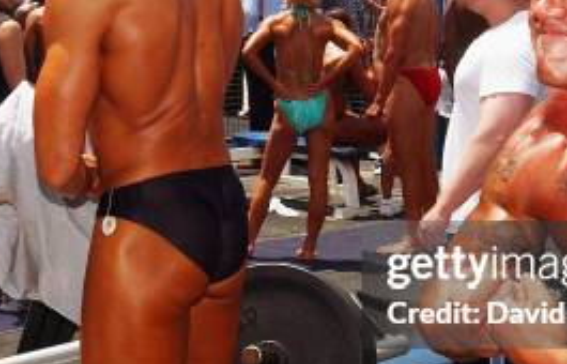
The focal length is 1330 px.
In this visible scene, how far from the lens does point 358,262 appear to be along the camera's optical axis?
8489mm

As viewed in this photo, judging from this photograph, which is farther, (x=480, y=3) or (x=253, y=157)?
(x=253, y=157)

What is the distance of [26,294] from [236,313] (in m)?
1.77

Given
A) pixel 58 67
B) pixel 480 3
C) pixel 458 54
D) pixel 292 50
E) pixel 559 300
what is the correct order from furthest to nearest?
pixel 292 50
pixel 458 54
pixel 480 3
pixel 58 67
pixel 559 300

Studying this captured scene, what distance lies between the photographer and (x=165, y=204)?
310cm

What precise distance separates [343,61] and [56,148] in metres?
5.40

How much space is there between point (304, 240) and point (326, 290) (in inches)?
191

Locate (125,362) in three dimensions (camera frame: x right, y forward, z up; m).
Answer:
(-0.36, 3.03, -0.41)

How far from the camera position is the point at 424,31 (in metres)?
8.25

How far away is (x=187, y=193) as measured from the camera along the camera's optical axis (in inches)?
124

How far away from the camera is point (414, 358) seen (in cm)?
442

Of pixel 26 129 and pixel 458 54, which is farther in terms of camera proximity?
pixel 458 54

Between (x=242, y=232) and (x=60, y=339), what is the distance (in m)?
1.95

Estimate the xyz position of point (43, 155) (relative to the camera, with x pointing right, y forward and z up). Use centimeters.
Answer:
(-54, 300, 6)

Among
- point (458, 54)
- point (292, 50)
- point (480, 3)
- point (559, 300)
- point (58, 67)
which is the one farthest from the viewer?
point (292, 50)

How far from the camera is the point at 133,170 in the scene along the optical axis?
3112 mm

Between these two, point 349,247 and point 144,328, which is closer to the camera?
point 144,328

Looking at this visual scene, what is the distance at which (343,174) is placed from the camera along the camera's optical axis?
1027 cm

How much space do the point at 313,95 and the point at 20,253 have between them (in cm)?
350

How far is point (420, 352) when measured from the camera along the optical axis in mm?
4499

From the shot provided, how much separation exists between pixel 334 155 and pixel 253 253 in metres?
1.73

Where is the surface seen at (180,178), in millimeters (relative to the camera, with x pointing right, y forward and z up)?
(-244, 3144, 8)

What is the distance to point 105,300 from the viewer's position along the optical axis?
3.06 m
